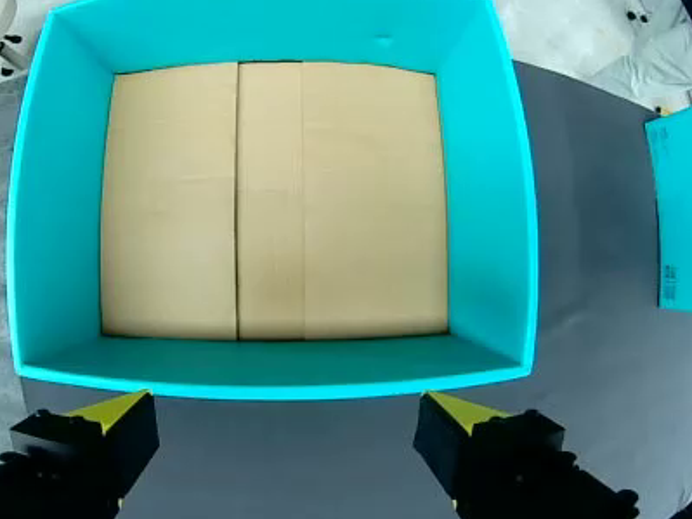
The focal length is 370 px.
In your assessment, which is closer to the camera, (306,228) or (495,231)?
(495,231)

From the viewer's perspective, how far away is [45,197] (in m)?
0.219

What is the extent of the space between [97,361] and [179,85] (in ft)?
0.919

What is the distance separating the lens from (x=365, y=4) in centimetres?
25.5

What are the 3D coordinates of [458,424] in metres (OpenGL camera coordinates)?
(0.030, -0.042, -0.085)

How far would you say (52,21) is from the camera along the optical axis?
0.185 m

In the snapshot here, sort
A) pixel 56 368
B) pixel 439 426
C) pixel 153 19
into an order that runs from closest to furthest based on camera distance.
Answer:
pixel 439 426 → pixel 56 368 → pixel 153 19

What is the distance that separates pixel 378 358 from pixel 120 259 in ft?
0.858

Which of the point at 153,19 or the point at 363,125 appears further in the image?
the point at 363,125

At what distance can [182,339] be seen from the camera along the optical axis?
32.5cm

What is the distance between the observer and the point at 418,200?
0.364 metres

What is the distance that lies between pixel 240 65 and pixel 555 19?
4.802ft

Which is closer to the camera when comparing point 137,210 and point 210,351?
point 210,351

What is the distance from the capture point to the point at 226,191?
331mm

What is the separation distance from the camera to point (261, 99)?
0.338 meters

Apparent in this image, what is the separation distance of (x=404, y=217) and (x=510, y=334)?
0.524 feet

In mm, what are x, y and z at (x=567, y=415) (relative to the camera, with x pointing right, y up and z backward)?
(313, -208, -404)

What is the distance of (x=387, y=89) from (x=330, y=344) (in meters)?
0.265

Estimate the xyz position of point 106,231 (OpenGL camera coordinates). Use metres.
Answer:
(-0.238, 0.028, -0.311)

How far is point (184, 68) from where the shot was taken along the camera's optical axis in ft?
1.058

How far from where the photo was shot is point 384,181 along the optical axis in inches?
14.12

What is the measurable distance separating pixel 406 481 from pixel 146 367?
31.4cm

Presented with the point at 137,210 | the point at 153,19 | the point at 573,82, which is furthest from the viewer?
the point at 573,82
